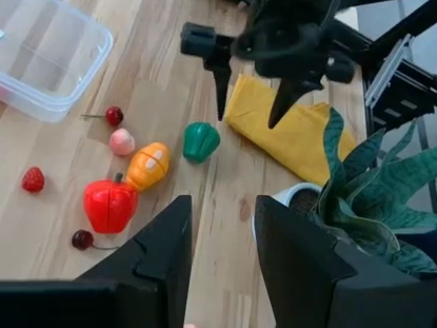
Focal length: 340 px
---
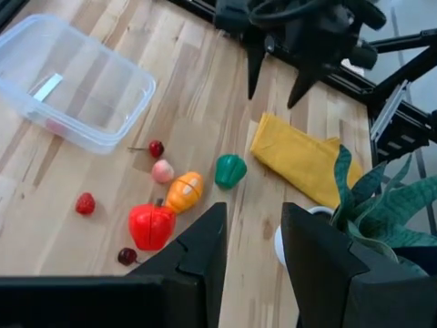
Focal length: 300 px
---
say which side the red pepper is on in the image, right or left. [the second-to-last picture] Left
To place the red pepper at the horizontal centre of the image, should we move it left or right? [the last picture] Right
